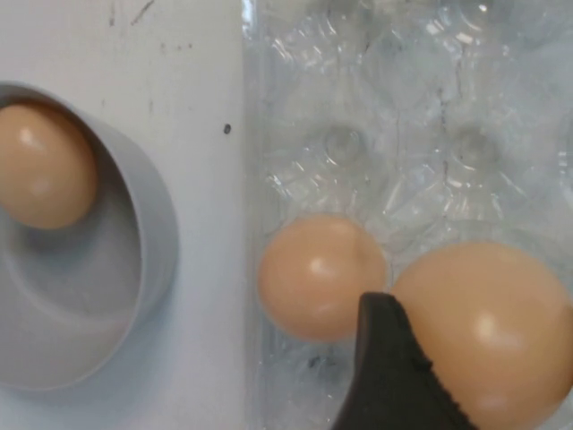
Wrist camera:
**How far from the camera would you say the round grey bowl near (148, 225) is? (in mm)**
230 millimetres

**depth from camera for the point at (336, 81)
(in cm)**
22.1 centimetres

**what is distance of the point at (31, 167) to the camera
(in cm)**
21.7 centimetres

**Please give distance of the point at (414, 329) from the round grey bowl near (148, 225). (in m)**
0.140 metres

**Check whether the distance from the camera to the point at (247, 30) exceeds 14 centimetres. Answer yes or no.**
Yes

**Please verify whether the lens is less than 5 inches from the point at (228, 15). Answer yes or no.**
No

